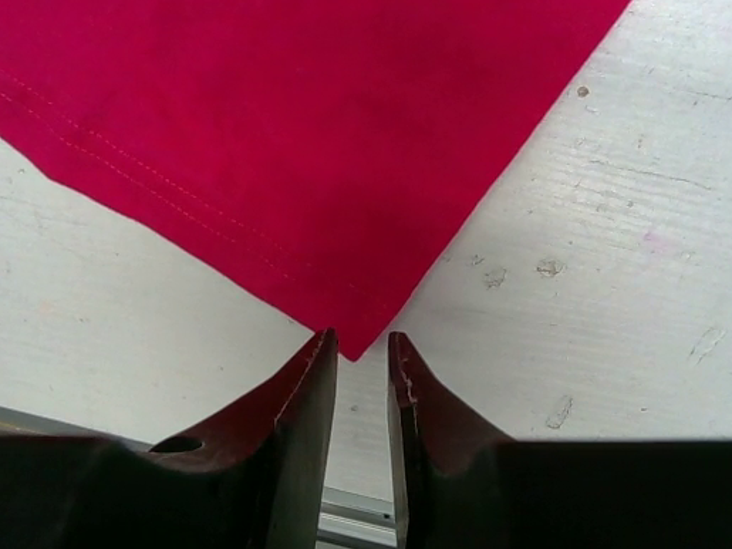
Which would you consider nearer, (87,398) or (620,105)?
(620,105)

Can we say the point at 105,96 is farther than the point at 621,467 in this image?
Yes

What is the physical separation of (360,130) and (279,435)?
94mm

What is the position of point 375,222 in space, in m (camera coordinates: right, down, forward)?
(0.003, -0.015, 0.160)

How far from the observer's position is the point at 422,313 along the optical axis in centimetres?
17.1

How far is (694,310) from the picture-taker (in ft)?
0.51

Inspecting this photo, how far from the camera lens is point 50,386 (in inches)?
8.54

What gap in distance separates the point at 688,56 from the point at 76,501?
14.8 cm

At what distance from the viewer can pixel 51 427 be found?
0.23 meters

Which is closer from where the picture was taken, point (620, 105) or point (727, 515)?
point (727, 515)

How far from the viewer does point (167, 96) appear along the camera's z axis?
15.5cm

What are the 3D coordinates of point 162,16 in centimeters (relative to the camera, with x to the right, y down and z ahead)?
(-5.3, -6.7, 14.7)

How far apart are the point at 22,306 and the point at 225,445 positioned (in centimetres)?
16.6

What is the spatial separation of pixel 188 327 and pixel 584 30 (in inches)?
5.86

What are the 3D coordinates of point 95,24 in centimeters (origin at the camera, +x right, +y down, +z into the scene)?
(-7.2, -6.7, 15.1)

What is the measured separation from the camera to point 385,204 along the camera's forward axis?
157 millimetres

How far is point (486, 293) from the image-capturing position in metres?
0.16

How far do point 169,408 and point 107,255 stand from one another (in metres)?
0.06

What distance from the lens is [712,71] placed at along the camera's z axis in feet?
0.42

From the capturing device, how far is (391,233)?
16.1cm

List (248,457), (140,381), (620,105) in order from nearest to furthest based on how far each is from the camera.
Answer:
1. (248,457)
2. (620,105)
3. (140,381)

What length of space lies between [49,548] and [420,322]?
147 mm

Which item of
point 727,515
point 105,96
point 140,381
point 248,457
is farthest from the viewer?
point 140,381
